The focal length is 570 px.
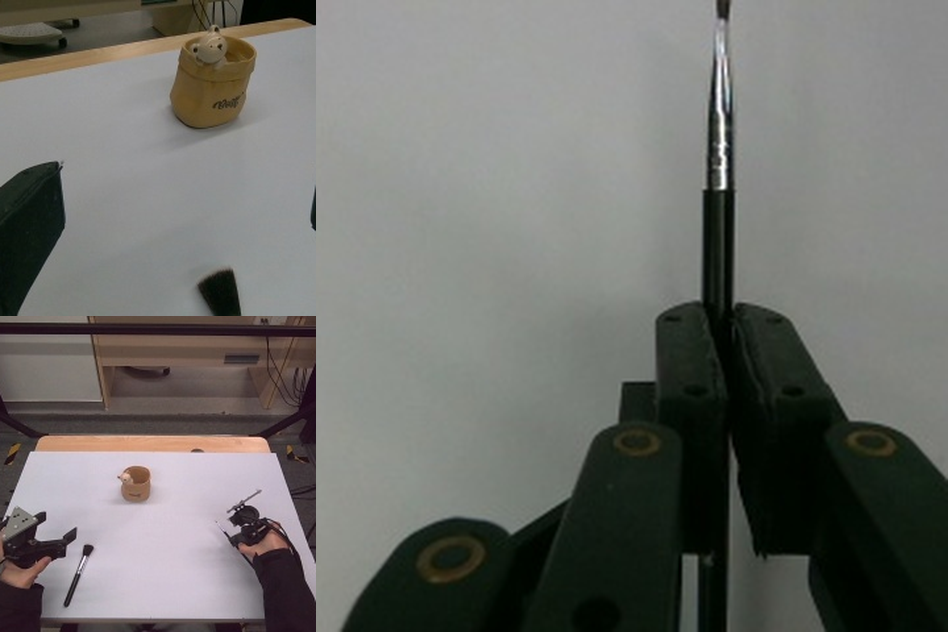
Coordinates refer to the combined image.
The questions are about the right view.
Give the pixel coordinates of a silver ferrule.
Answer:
(717, 158)

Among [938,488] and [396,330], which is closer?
[938,488]

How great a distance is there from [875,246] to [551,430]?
83mm

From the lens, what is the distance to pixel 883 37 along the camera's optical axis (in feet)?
0.403

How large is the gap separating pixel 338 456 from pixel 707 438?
99mm

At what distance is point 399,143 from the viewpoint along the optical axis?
0.134m

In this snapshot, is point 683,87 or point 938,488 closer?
point 938,488

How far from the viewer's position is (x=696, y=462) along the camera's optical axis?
0.245 feet

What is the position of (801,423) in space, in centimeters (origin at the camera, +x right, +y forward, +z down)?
(2.2, 7.2, 1.4)

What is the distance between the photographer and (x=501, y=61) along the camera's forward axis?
0.432ft

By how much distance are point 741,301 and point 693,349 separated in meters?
0.043

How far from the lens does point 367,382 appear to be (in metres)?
0.134

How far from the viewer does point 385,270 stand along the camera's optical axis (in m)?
0.134

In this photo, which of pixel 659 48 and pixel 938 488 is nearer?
pixel 938 488

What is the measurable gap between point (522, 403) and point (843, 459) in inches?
3.22

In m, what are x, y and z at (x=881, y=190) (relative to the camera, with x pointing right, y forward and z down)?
(0.055, 0.123, -0.028)

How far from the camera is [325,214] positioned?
5.33 inches

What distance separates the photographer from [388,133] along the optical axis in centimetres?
13.4
